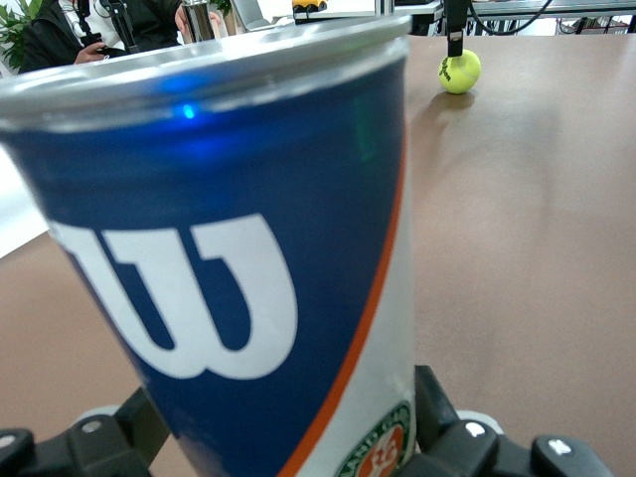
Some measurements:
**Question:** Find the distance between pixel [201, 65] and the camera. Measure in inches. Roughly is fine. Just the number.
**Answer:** 2

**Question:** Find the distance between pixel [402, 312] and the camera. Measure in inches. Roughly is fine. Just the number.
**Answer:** 4

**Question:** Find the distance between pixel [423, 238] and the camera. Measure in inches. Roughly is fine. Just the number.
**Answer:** 14

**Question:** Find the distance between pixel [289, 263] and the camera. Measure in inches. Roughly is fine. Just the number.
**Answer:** 3

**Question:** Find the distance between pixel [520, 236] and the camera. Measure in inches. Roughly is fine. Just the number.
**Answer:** 14

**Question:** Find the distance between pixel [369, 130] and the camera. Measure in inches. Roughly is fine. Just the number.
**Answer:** 3

